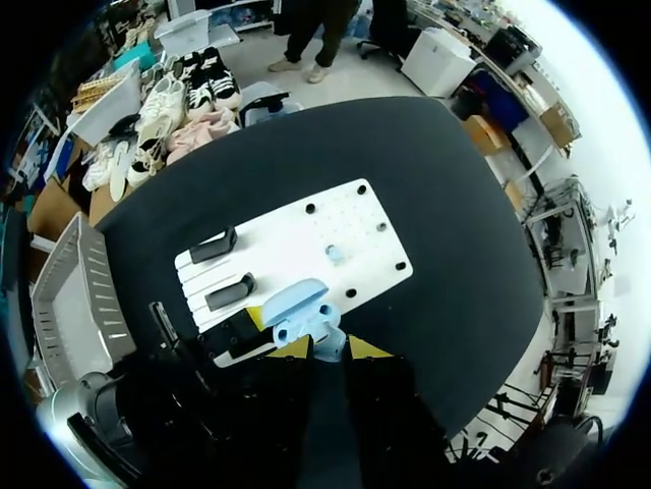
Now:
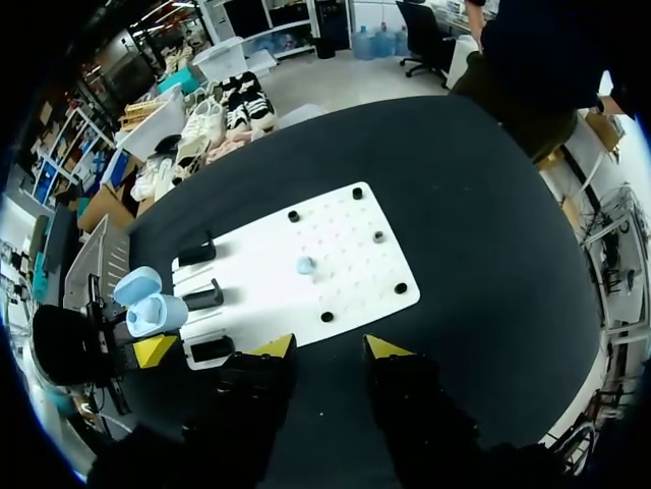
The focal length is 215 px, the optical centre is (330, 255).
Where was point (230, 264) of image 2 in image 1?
[250, 255]
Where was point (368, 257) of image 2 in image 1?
[375, 243]
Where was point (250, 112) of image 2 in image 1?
[215, 91]
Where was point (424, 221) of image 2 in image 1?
[411, 213]
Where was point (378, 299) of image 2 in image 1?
[386, 275]
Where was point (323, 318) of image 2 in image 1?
[348, 294]
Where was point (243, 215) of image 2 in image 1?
[253, 206]
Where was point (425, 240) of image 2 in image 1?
[412, 228]
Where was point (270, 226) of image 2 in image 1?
[286, 218]
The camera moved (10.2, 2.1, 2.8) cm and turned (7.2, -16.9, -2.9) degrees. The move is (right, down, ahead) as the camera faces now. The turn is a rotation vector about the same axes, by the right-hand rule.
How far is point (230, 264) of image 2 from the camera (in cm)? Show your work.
Same point in image 1: (250, 255)
Lens distortion: too large to triangulate
Depth by eye: about 24.5 cm
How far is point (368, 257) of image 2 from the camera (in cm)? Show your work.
Same point in image 1: (375, 243)
Lens distortion: small
Corrected for the turn = (375, 243) rotated by (-7.2, 16.9, 2.9) degrees = (448, 275)
Parallax in x = 448 - 368 = 80 px
Pixels from centre = 448 - 330 = 118 px
Depth = (focal length * move right - pixels from centre * move ahead) / parallax = (215 * 10.2 - 118 * 2.8) / 80 = (2193 - 330.4) / 80 = 1862.6 / 80 = 23.3 cm
